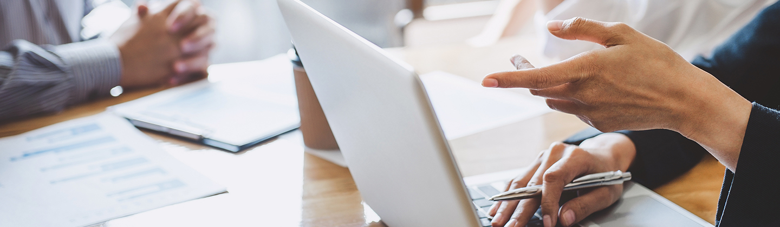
the pen at [572, 186]–the point at [685, 79] distance	136 mm
the pen z-depth	545 mm
farther from camera (the point at [685, 79] vs the point at [654, 173])	the point at [654, 173]
